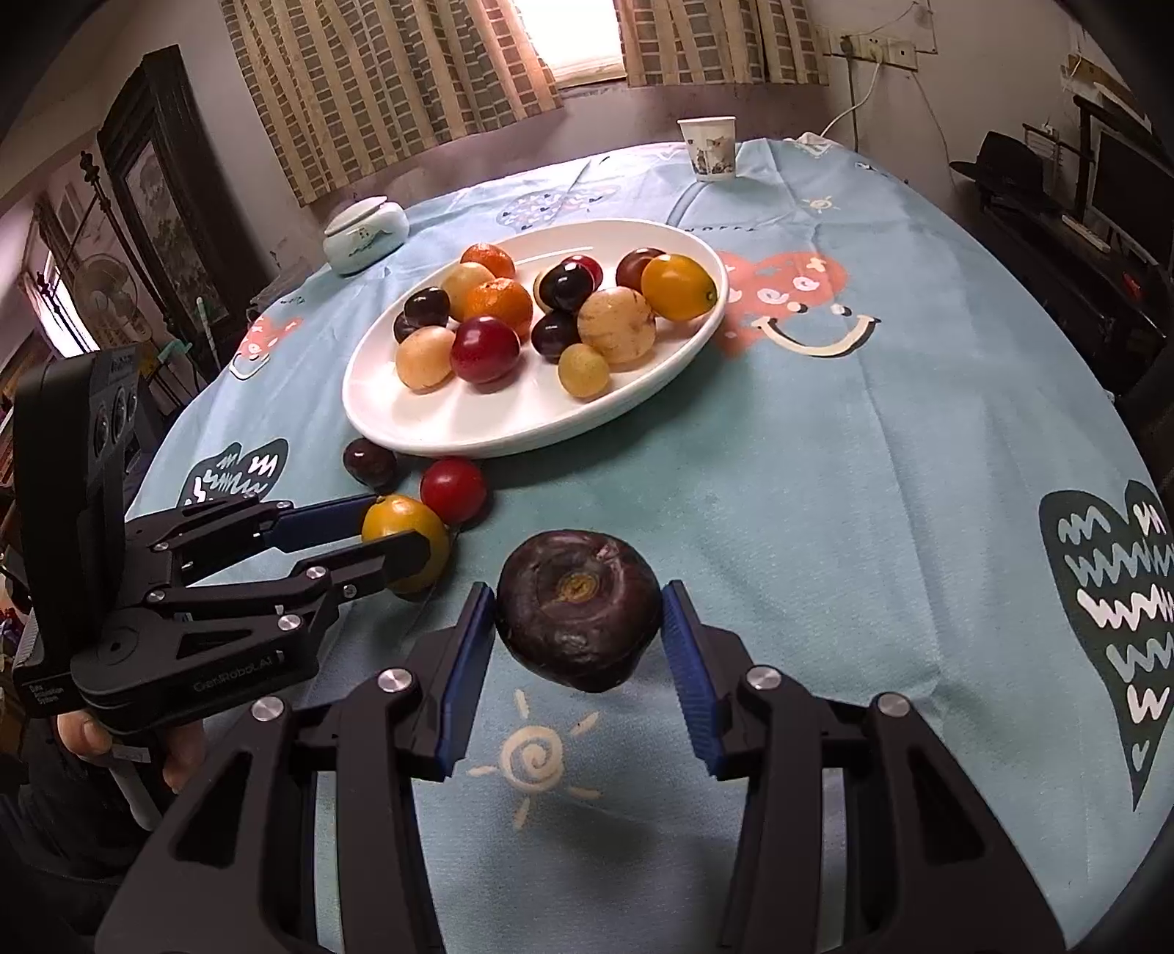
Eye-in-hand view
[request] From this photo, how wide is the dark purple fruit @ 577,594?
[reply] about 4.4 centimeters
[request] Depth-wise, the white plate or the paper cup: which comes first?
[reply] the white plate
